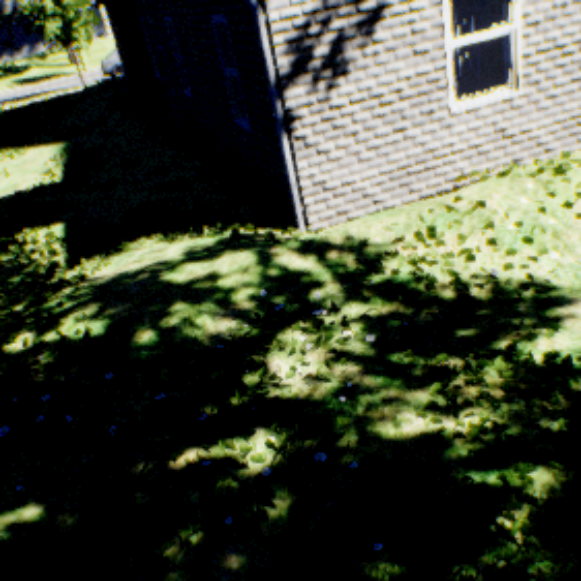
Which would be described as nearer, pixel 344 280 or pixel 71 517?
pixel 71 517

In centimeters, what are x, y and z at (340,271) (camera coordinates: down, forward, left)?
(-17, 697, -52)

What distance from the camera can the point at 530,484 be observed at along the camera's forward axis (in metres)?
4.05

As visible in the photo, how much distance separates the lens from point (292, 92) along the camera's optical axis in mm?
7869

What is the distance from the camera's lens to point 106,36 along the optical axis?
6687 centimetres

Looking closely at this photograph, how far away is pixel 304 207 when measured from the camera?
8408 millimetres

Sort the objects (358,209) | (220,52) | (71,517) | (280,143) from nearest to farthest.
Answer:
(71,517) → (280,143) → (358,209) → (220,52)

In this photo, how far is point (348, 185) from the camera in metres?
8.47

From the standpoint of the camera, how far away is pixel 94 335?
6.65 m

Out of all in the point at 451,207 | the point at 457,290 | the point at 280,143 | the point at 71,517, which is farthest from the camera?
the point at 280,143

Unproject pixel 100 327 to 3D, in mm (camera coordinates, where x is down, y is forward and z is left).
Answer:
(400, 6744, 1934)

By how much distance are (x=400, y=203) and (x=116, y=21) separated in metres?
14.4

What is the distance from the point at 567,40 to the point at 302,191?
390 cm

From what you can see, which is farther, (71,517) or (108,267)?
(108,267)

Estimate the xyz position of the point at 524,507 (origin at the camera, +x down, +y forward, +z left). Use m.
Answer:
(1.32, 3.90, -1.42)

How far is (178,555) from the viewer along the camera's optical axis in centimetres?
409

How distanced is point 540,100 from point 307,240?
3864 millimetres

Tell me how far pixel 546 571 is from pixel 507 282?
3.41 metres

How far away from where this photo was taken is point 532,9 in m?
8.41

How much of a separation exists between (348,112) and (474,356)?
3906mm

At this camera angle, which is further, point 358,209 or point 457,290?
point 358,209

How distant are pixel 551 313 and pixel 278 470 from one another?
9.50 ft

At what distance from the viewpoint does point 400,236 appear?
7.42 metres
